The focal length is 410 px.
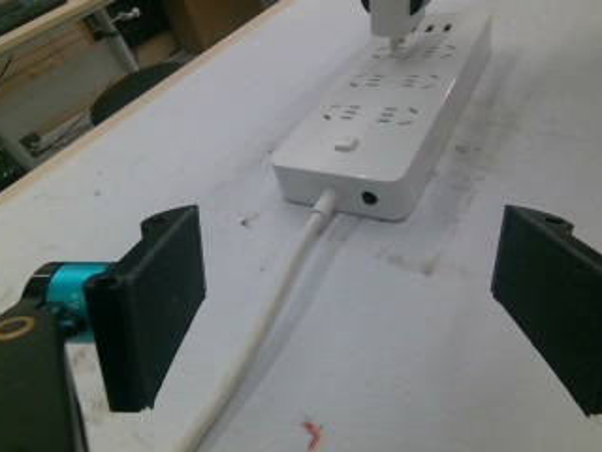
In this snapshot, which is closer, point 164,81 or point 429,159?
point 429,159

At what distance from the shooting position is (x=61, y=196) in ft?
1.149

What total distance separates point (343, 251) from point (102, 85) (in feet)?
7.074

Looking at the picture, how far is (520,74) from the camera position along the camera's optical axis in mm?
302

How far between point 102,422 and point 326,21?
487mm

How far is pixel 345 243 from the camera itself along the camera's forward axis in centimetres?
22.3

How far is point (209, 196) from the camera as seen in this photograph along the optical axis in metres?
0.291

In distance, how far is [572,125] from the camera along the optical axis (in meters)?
0.245

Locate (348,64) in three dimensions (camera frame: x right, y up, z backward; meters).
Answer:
(0.047, 0.157, -0.396)

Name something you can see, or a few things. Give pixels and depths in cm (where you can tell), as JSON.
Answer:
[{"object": "strip", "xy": [390, 121], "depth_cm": 24.5}, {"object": "charger", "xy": [394, 12]}]

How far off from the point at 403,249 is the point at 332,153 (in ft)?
0.230

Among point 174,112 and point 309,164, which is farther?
point 174,112

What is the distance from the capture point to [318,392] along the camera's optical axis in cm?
16.6

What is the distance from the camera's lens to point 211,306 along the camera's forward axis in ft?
0.709

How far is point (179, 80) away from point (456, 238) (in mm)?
402

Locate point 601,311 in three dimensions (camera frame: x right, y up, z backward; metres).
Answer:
(0.052, -0.015, -0.068)

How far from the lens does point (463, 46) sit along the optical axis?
291mm

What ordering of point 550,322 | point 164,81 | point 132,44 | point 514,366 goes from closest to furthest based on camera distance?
1. point 550,322
2. point 514,366
3. point 164,81
4. point 132,44
